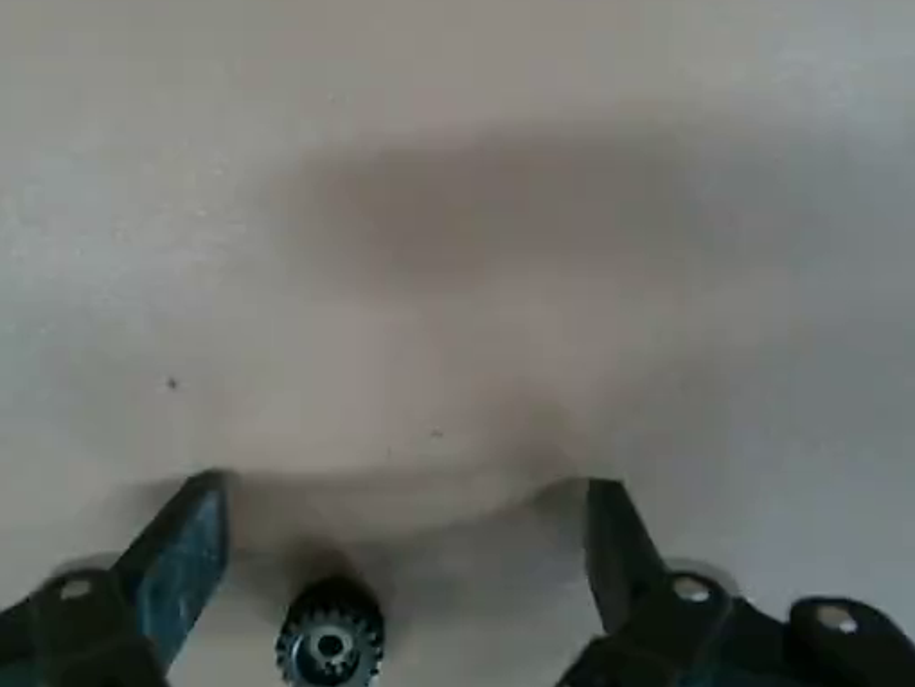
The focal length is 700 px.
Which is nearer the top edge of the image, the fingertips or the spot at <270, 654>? The fingertips are nearer the top of the image than the spot at <270, 654>.
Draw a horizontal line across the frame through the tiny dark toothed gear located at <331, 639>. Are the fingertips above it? Yes.
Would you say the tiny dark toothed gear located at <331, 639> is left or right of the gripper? Left for the tiny dark toothed gear located at <331, 639>.
